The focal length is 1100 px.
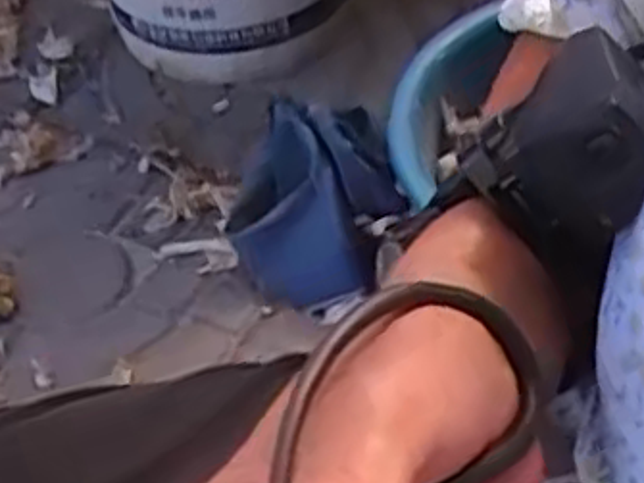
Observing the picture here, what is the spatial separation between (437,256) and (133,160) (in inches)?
25.45

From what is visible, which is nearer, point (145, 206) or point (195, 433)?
point (195, 433)

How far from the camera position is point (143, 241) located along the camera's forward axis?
33.15 inches

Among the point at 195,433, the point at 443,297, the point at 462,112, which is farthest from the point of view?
the point at 462,112

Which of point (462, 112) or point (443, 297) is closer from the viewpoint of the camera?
point (443, 297)

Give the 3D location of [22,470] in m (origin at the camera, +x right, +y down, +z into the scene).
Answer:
(-0.076, 0.058, 0.277)

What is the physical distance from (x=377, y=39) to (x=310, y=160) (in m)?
0.28

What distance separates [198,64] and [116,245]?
17.7cm

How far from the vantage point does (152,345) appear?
773 millimetres

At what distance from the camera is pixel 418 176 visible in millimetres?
763

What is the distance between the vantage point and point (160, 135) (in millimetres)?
897

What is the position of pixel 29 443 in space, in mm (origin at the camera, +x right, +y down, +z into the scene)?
(-77, 53, 287)

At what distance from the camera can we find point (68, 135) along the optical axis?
89.9 cm

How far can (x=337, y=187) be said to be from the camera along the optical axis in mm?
779

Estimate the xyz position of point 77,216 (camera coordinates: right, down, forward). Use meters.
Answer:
(-0.189, -0.018, 0.863)

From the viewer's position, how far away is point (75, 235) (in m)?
0.85

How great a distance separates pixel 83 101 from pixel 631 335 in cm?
74.6

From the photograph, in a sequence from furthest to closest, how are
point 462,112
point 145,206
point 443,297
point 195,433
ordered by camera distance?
point 145,206 > point 462,112 > point 195,433 > point 443,297

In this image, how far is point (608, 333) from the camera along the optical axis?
0.27 metres

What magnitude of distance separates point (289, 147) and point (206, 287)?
12.5cm

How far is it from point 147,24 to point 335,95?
183 mm

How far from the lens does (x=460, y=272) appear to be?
27.1cm
